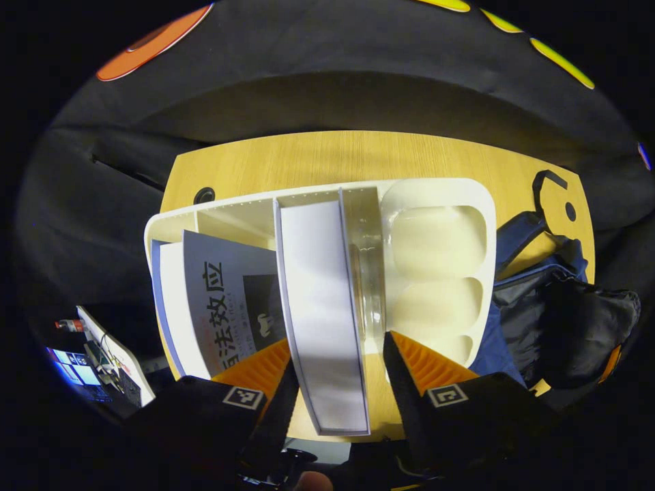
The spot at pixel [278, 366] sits 9.5 cm from the camera.
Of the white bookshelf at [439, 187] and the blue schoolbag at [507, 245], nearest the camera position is the white bookshelf.
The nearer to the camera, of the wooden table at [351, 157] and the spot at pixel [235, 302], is the spot at pixel [235, 302].
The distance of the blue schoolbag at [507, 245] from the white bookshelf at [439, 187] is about 21.5 cm.
